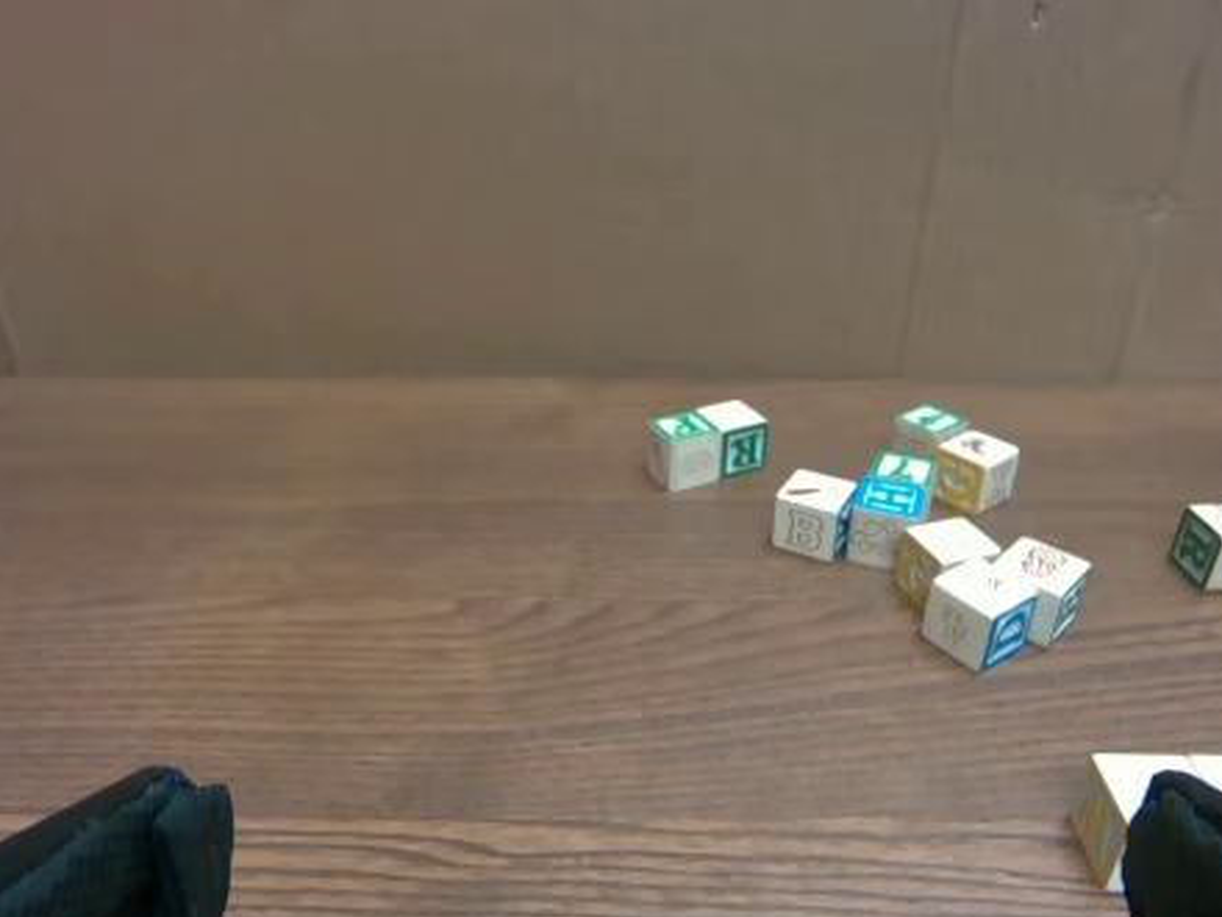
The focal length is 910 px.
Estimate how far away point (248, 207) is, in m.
0.59
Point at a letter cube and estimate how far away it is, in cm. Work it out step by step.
Position in the image: (984, 598)
Edges: (931, 596), (1026, 634)
Apparent size = √((1026 − 931)² + (634 − 596)²) = 102 px
True size ≈ 4.0 cm
Distance = focal length × true size / apparent size = 910 × 4.0 / 102 = 35.7 cm
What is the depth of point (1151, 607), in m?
0.39
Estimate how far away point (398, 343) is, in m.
0.64
